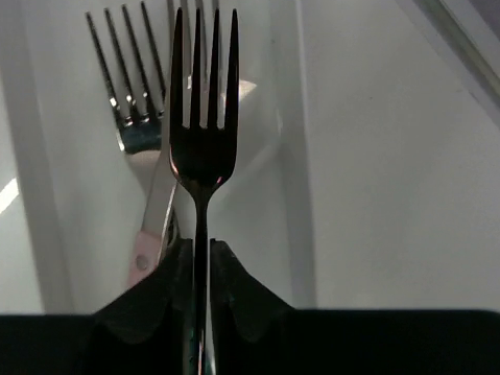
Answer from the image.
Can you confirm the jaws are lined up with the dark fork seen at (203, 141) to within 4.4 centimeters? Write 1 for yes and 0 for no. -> 1
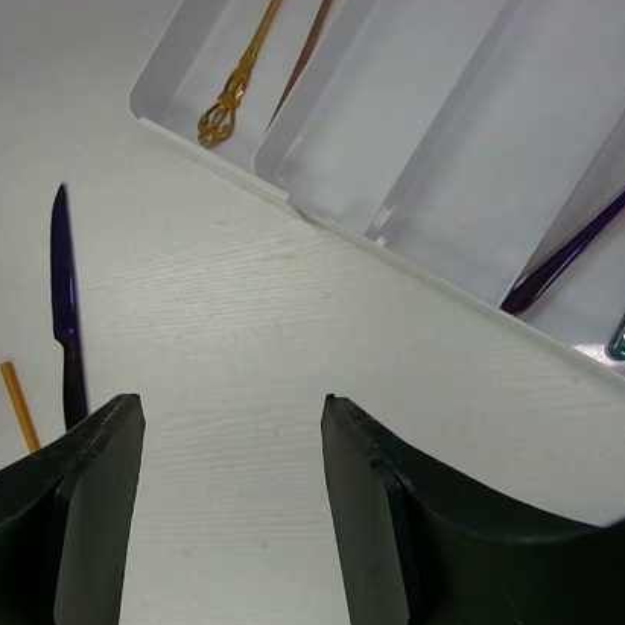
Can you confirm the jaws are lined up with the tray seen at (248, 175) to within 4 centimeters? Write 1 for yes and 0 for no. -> 0
